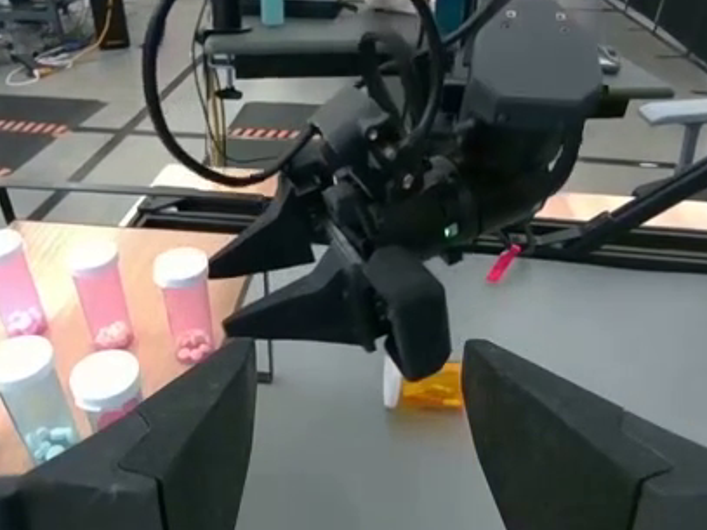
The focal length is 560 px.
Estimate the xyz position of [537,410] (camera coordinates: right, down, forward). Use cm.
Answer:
(2.5, 2.0, 7.9)

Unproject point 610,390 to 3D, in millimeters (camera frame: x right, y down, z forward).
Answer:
(221, 108, 503)

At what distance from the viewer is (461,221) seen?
1.050 feet

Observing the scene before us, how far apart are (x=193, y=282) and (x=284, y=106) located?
9.617 feet

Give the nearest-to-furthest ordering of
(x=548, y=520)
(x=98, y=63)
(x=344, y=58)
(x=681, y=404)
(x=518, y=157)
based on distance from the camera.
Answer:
(x=548, y=520)
(x=518, y=157)
(x=681, y=404)
(x=344, y=58)
(x=98, y=63)

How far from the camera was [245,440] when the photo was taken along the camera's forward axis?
9.2cm

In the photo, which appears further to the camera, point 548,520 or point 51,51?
point 51,51

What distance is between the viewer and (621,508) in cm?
6.3

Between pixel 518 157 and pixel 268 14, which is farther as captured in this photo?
pixel 268 14

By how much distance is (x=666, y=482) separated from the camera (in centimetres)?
5.9

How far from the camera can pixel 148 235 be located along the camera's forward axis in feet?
1.329

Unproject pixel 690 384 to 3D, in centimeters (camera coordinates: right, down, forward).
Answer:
(29.3, 10.5, 51.2)

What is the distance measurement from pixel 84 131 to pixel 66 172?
0.469m

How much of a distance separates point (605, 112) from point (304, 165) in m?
0.814

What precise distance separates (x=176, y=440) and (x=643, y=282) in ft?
2.141

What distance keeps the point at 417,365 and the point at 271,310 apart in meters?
0.079

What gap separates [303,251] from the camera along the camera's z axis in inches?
14.33

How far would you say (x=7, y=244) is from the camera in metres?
0.288

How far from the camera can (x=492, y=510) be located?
1.332 ft

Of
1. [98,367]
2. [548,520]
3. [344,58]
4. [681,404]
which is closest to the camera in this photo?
[548,520]

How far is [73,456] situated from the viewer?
61 millimetres

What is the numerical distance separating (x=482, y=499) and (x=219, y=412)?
38.3 centimetres
